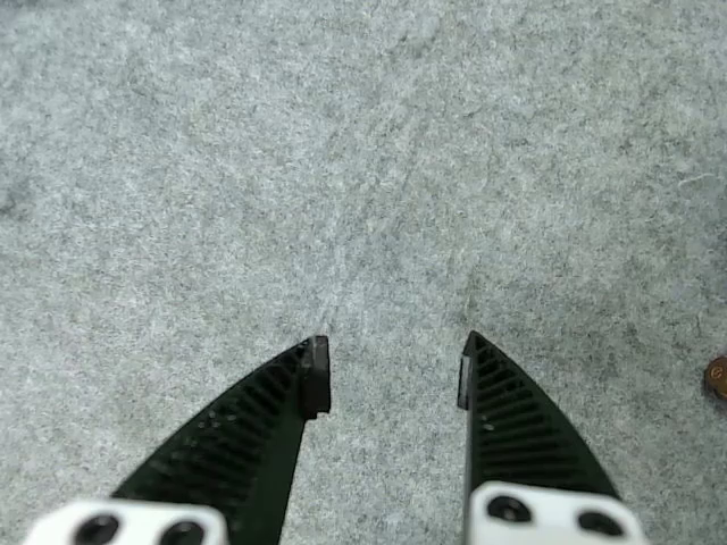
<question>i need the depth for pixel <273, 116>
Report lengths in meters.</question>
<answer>0.24</answer>
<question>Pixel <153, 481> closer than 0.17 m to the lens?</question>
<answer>Yes</answer>
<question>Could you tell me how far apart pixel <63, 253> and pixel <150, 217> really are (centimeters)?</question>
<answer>4</answer>
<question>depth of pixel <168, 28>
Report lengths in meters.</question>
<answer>0.25</answer>
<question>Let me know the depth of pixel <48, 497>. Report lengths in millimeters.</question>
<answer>235</answer>
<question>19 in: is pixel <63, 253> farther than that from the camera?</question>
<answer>No</answer>
